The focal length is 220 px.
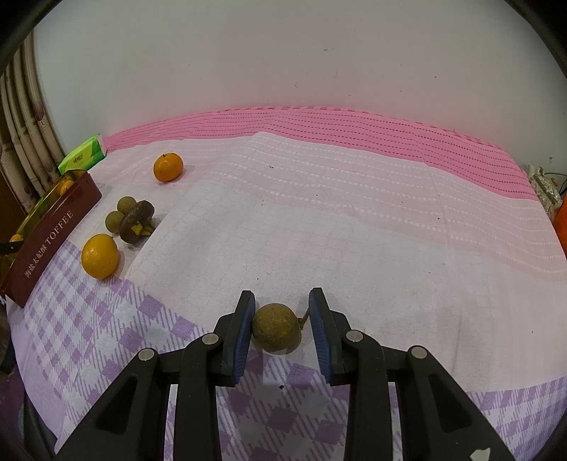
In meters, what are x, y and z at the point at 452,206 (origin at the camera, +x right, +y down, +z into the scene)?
(0.172, -0.035, 0.169)

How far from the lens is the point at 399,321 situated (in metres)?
0.11

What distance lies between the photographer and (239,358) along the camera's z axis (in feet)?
0.25

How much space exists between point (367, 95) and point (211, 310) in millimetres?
404

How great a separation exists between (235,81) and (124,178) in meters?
0.29

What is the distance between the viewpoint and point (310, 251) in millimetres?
151

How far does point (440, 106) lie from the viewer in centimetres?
25.9

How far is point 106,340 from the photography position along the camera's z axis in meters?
0.09

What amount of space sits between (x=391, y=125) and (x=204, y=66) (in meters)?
0.40

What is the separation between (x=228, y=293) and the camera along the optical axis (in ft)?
0.44

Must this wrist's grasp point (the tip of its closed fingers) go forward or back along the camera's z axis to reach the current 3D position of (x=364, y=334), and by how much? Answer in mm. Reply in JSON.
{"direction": "back", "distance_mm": 50}

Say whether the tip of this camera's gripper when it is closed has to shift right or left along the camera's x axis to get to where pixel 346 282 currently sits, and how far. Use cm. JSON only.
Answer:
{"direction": "right", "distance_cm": 4.0}

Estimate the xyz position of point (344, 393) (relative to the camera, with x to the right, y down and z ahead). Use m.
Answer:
(0.033, 0.080, 0.090)

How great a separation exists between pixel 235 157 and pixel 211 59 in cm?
31.1

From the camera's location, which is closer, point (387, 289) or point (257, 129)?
point (387, 289)

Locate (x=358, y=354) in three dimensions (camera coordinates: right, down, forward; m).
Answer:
(0.028, 0.041, 0.069)

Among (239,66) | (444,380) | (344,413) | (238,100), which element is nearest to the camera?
(444,380)

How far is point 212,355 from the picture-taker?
0.07 meters

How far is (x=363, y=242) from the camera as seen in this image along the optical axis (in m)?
0.15

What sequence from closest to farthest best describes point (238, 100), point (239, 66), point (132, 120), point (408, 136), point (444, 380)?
point (444, 380), point (408, 136), point (239, 66), point (238, 100), point (132, 120)

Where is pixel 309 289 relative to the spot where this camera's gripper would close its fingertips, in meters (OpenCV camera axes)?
(0.016, -0.006, 0.003)

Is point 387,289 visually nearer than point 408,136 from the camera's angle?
Yes

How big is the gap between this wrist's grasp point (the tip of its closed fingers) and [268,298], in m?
0.01

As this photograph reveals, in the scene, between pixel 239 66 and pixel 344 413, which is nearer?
pixel 344 413

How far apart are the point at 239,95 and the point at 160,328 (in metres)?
0.45

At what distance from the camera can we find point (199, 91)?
1.272ft

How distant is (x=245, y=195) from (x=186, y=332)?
126mm
